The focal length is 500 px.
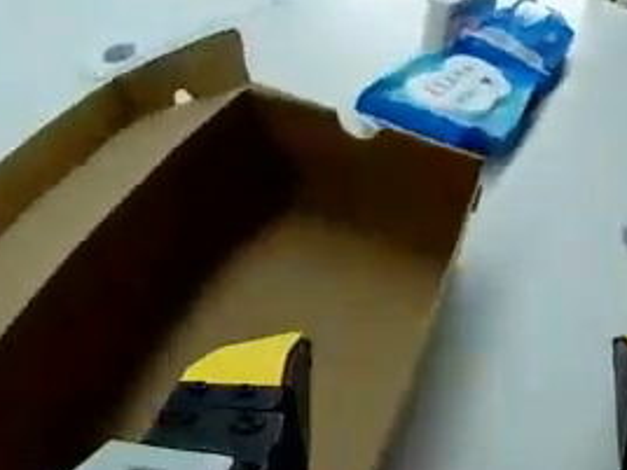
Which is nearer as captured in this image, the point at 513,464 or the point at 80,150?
the point at 513,464

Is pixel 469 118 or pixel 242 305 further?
pixel 469 118

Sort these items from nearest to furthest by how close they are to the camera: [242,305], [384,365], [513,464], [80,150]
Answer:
[513,464] → [384,365] → [242,305] → [80,150]

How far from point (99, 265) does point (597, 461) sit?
0.28 m

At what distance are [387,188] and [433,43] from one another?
27.7cm

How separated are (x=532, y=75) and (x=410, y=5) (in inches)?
9.31

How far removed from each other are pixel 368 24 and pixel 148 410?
0.48 m

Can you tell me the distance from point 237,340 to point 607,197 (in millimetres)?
309

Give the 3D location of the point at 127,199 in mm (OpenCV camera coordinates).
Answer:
(-95, -13, 238)

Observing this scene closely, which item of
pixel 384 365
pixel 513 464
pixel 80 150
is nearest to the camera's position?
pixel 513 464

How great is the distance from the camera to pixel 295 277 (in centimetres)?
31.2

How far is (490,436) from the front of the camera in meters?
0.24

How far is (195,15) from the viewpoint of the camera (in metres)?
0.55

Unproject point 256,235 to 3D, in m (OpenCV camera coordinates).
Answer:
(-0.039, 0.001, 0.333)

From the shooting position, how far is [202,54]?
1.040 feet

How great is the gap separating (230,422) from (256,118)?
0.24 meters

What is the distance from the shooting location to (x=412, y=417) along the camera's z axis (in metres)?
0.25

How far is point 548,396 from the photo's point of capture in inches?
10.05

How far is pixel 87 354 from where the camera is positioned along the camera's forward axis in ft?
0.78

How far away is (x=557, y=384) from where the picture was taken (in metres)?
0.26

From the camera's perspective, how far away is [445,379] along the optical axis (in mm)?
268

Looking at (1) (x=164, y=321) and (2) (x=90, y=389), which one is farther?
(1) (x=164, y=321)

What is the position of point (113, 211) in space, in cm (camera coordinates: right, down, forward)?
(-10.0, -0.6, 23.1)
